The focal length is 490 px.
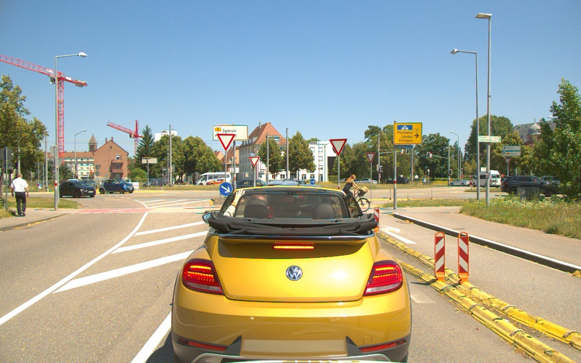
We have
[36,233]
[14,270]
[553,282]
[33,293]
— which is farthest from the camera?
[36,233]

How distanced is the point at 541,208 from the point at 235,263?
62.2 feet

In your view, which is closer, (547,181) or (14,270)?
(14,270)

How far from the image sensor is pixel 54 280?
7736mm

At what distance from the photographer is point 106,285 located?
7156 mm

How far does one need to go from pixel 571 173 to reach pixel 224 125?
17.4 m

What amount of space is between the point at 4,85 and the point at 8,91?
1.47 feet

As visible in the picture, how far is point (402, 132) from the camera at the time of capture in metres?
25.8

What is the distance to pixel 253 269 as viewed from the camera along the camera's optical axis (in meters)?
3.33

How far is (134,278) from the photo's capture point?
752cm

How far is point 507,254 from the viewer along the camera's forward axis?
413 inches

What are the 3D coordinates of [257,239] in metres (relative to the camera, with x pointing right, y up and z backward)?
(-0.25, -0.39, -3.30)

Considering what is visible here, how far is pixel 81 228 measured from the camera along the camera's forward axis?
1682 cm

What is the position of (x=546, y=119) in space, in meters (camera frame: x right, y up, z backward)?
(12.64, 2.82, -24.53)

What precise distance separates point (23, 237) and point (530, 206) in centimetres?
1779

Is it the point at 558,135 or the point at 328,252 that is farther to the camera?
the point at 558,135

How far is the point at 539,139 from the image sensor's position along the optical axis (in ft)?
83.1

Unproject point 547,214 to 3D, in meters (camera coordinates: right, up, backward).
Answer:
(8.18, -1.12, -15.82)

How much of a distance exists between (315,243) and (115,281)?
16.6 ft

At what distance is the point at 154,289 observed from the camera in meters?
6.90

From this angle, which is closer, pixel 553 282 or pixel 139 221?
pixel 553 282

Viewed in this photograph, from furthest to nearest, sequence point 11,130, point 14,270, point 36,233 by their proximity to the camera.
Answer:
point 11,130 → point 36,233 → point 14,270

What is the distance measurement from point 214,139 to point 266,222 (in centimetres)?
2193
